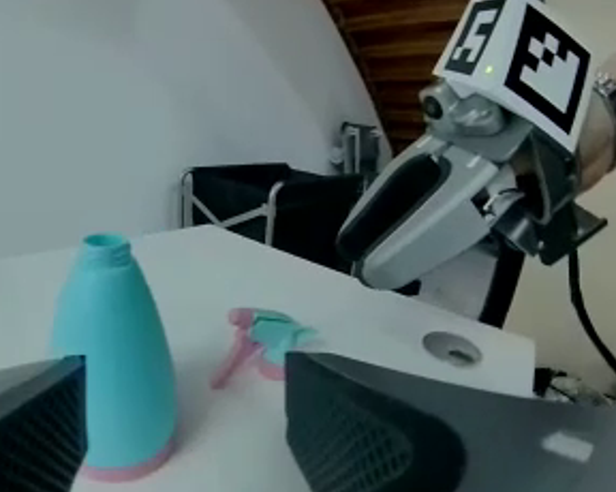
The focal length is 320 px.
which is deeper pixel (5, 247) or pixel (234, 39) pixel (234, 39)
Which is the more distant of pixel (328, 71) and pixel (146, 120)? pixel (328, 71)
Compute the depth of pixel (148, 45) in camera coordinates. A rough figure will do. 0.99 m
